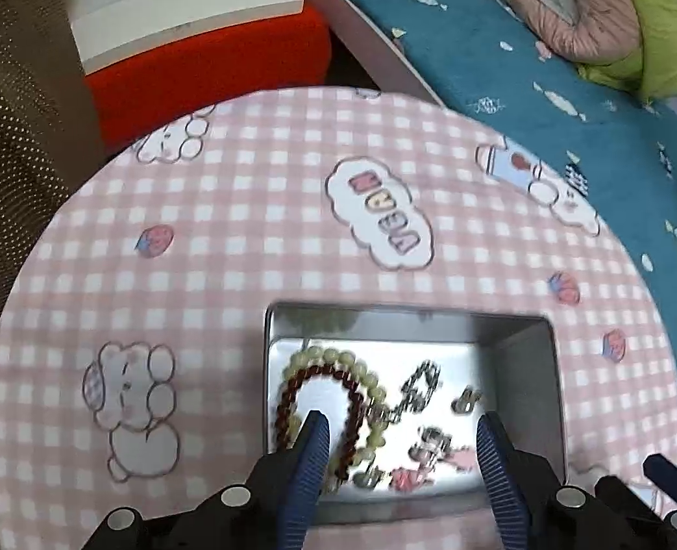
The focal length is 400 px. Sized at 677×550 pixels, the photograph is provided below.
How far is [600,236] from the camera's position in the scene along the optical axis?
0.308 meters

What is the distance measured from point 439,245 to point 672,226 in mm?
940

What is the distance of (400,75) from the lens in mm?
866

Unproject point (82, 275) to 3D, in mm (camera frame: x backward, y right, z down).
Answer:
(-223, -169, -5)

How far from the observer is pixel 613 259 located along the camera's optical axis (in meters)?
0.301

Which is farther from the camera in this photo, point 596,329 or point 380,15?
point 380,15

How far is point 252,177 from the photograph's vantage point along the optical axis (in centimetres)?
26.9

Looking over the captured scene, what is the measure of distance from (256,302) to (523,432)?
6.80 inches

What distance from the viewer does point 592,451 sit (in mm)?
225

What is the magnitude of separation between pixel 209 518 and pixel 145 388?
15.9 centimetres

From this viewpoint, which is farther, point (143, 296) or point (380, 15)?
point (380, 15)

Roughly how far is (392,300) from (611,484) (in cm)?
16.9

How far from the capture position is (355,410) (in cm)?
21.3

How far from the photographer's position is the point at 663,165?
885 mm

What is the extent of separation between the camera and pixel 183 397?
20.6 centimetres

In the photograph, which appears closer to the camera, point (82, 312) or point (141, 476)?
point (141, 476)

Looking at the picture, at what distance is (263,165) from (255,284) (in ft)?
0.295

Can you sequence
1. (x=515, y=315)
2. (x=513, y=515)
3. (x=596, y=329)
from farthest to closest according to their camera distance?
(x=596, y=329)
(x=515, y=315)
(x=513, y=515)

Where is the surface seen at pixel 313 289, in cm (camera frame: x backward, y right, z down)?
(-24.4, -1.5, 0.9)

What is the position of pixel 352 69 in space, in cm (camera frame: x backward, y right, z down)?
(-110.2, 2.0, -62.4)

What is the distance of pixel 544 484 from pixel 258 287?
0.195 metres

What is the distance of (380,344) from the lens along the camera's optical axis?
0.233 metres

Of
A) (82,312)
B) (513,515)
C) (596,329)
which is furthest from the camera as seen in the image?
(596,329)
